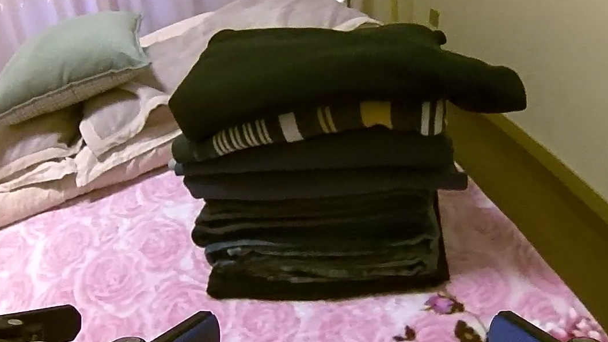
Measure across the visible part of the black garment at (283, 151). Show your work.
Real span ≈ 32.9 cm
Opposite edges: (173, 154), (452, 147)
Span in the image = √((452 - 173)² + (154 - 147)²) = 279 px
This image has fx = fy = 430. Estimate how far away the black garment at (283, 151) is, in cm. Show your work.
Depth = focal length · real span / span in the image = 430 · 32.9 / 279 = 50.7 cm
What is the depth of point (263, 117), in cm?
44.8
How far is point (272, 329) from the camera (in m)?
0.57
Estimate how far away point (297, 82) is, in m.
0.42
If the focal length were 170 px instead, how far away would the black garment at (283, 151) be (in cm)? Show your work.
Depth = focal length · real span / span in the image = 170 · 32.9 / 279 = 20.0 cm
